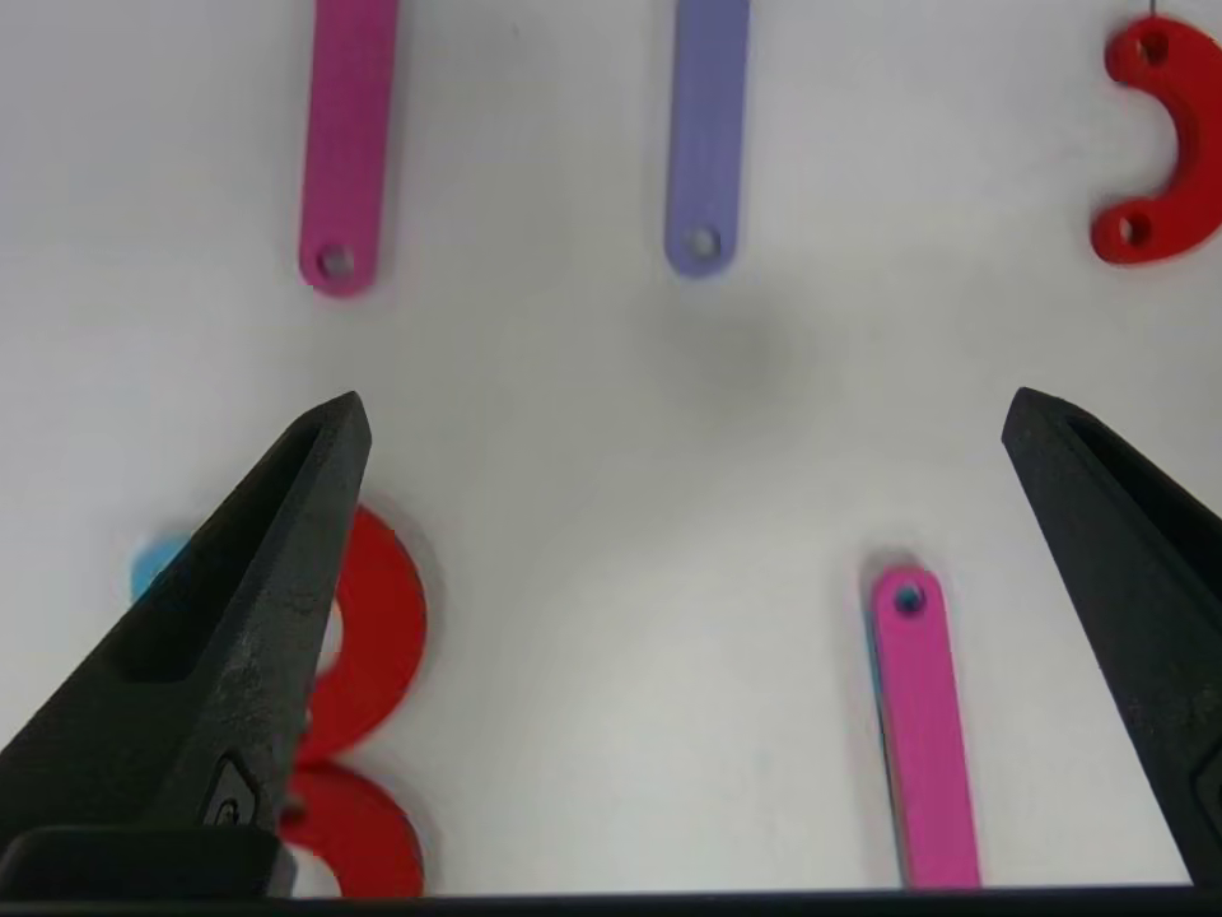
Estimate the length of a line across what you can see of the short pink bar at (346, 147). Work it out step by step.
Actual size: about 1.9 cm
Endpoints: (306, 144), (386, 150)
Apparent size = sqrt((386 - 306)^2 + (150 - 144)^2) = 80 px
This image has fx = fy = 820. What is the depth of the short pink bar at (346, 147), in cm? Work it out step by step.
Depth = focal length * actual size / apparent size = 820 * 1.9 / 80 = 19.5 cm
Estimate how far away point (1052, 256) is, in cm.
23.6
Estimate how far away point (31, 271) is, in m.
0.20
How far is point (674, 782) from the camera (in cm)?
22.7
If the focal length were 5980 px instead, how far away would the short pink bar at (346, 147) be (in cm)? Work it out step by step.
Depth = focal length * actual size / apparent size = 5980 * 1.9 / 80 = 142.0 cm
